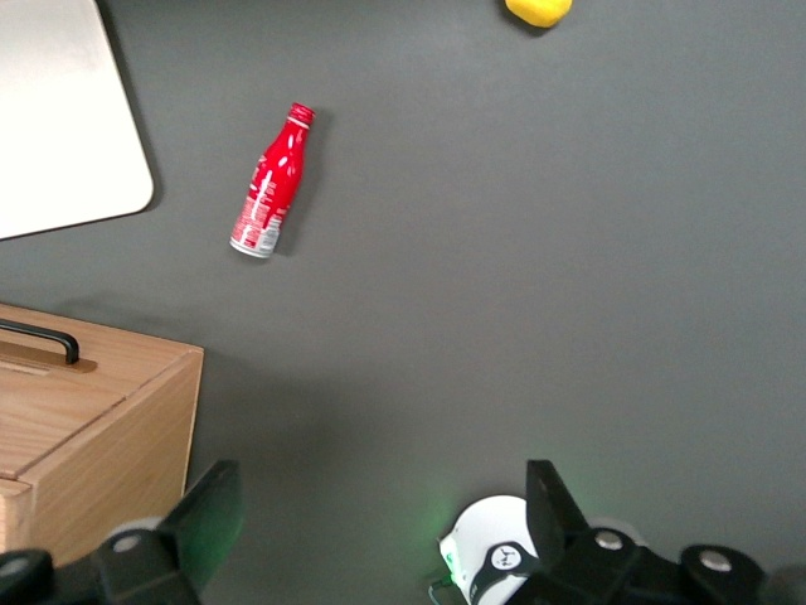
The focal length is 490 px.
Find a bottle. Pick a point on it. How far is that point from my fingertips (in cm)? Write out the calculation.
Where the fingertips would meet: pixel (378, 470), depth ~ 15.5 cm
Bottle: pixel (278, 173), depth ~ 58.2 cm
Ahead = object depth - fingertip depth = 58.2 - 15.5 = 42.7 cm
Right of the fingertips ~ -14.6 cm
Down from the fingertips ~ -21.0 cm
Straight-line distance = sqrt(ahead**2 + right**2 + down**2) = sqrt(42.7**2 + (-14.6)**2 + (-21.0)**2) = 49.8 cm
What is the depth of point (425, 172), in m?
0.62
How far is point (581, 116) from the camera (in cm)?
61.1
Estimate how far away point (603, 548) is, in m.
0.09
